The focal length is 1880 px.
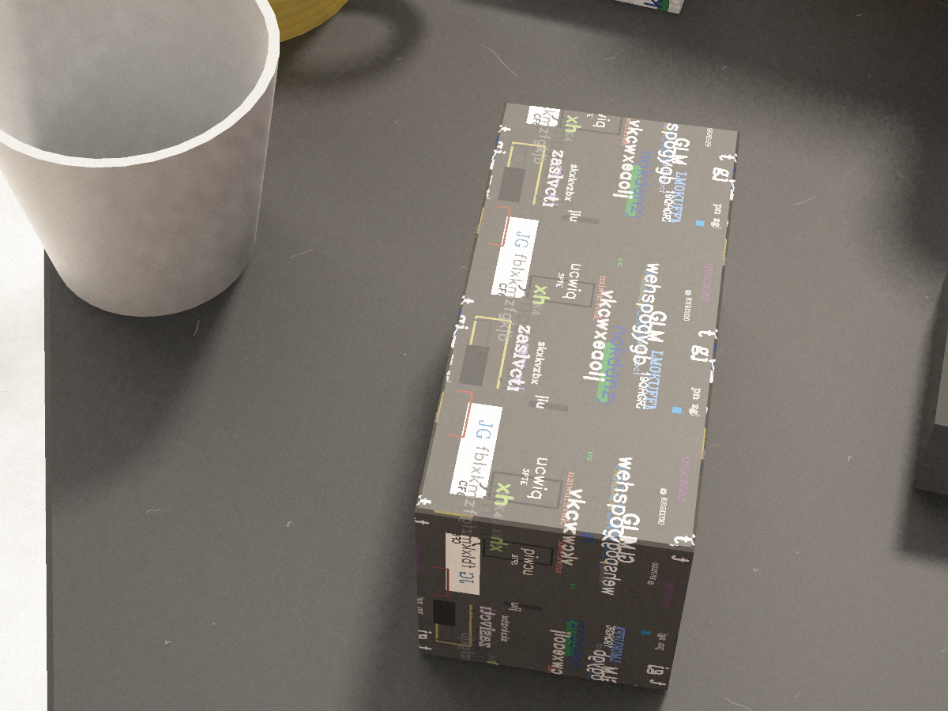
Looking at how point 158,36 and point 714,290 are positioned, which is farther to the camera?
point 158,36

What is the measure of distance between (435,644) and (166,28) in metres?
0.195

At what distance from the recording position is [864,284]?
1.790 feet

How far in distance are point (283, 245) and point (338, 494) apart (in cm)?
9.0

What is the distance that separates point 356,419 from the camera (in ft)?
1.689

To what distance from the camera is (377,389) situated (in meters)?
0.521

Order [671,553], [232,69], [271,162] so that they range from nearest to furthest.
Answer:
[671,553] < [232,69] < [271,162]

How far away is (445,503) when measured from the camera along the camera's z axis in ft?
1.375

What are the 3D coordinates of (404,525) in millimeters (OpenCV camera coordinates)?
(-18, 45, 494)

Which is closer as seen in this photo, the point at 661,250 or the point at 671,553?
the point at 671,553

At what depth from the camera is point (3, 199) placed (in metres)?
1.762

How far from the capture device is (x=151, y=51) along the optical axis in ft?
1.775

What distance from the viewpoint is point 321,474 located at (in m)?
0.504

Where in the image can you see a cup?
[135, 105]

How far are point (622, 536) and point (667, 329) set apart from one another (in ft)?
0.196

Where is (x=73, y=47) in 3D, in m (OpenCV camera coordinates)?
(-0.114, -0.087, 0.533)

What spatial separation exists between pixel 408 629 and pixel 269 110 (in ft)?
0.467

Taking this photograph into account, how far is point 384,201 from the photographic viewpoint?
1.850 ft
